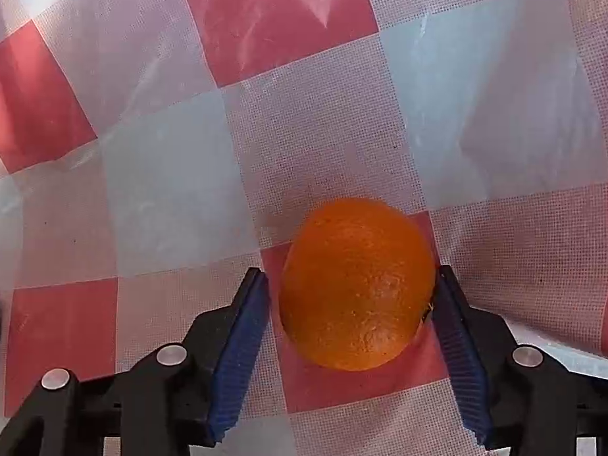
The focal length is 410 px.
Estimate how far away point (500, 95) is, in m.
0.097
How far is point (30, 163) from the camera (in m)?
0.134
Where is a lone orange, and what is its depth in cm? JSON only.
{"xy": [357, 283], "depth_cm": 8.9}
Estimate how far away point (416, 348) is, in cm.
11.5
